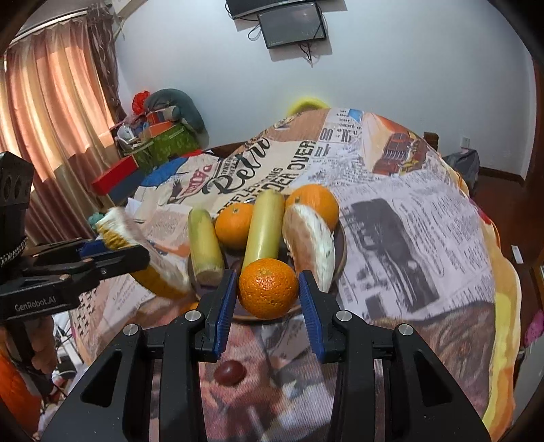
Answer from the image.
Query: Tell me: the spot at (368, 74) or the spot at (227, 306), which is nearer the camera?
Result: the spot at (227, 306)
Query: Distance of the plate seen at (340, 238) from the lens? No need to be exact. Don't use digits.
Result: two hundred twenty-seven millimetres
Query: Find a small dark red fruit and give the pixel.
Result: (231, 372)
